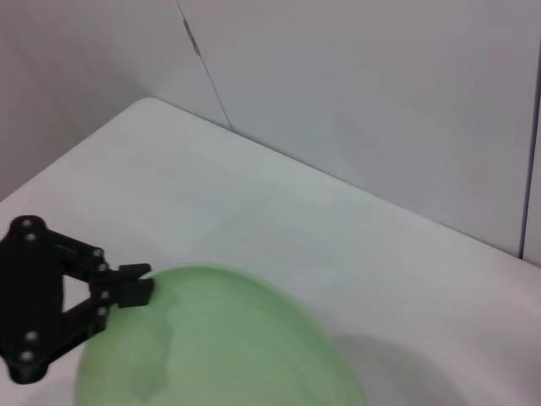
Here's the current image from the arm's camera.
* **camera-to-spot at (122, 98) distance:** 92 centimetres
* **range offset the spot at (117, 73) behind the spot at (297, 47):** 38 centimetres
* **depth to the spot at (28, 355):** 26 centimetres
